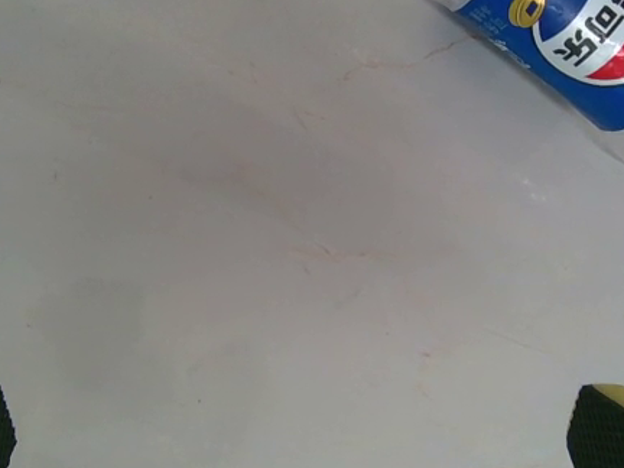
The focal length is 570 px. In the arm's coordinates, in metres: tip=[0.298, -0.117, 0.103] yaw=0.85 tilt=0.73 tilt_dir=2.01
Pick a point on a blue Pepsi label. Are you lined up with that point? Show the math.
Blue Pepsi label: at (582, 7)
Where the gripper would land if lowered vertically: (189, 373)
Offset right in the picture ≈ 0.117 m
Offset up in the picture ≈ 0.114 m
Picture right, in the arm's axes = (cos(yaw), sin(yaw)) = (cos(0.85), sin(0.85)) = (0.660, 0.751)
Picture up, in the arm's axes = (-sin(yaw), cos(yaw)) = (-0.751, 0.660)
Move = offset right * picture right + offset up * picture up = 0.117 * (0.660, 0.751) + 0.114 * (-0.751, 0.660) = (-0.008, 0.163) m
New position = tip + move = (0.298, -0.117) + (-0.008, 0.163) = (0.290, 0.046) m
Distance to move = sqrt((-0.008)^2 + 0.163^2) = 0.163 m
Lined up (within 0.02 m)? 0.163 >= 0.02, so no
